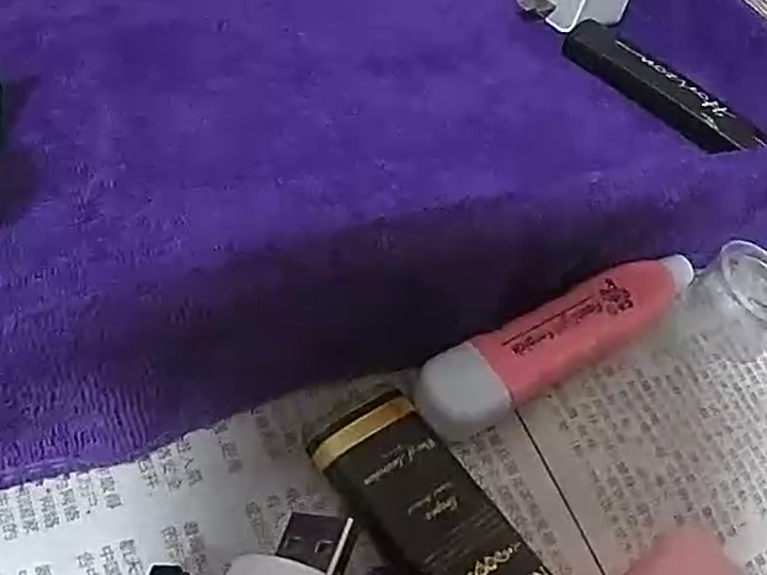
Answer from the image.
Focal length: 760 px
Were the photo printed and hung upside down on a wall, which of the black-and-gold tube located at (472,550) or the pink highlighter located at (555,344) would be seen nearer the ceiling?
The black-and-gold tube
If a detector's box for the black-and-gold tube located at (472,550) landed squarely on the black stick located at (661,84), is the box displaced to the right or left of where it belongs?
Right
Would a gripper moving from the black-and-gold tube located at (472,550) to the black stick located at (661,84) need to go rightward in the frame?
Yes
